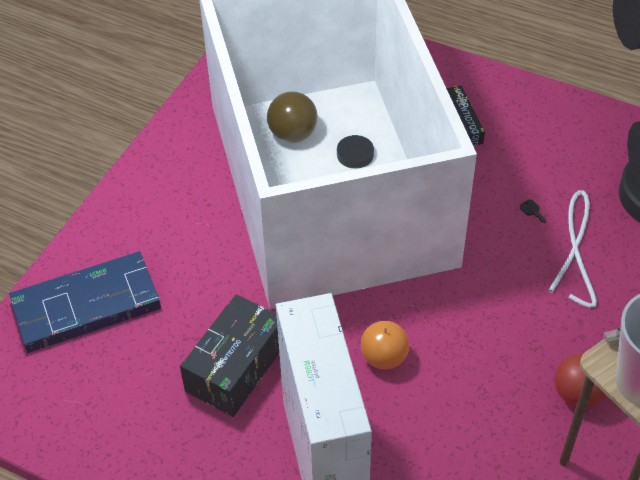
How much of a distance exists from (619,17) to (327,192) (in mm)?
601

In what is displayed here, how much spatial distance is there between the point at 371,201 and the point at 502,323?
249mm

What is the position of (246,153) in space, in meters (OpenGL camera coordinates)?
(-0.087, 0.102, -1.361)

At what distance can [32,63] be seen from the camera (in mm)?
2961

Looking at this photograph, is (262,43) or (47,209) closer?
(262,43)

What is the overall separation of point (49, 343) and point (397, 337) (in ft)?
1.437

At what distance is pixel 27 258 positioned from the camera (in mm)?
2567

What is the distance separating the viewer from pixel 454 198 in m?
1.405

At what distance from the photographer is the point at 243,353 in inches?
54.06

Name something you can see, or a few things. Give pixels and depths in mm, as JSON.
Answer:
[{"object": "box", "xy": [322, 392], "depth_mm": 1166}]

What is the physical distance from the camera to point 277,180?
161.9cm

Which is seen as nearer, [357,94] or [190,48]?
[357,94]

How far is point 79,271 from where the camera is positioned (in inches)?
59.11

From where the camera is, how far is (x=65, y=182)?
2706mm

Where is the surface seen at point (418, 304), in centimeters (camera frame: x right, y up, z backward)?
(12.7, -8.3, -148.7)

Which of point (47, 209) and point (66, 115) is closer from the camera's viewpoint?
point (47, 209)

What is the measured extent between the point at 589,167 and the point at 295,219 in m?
0.497

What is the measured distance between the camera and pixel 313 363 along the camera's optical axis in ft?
3.895
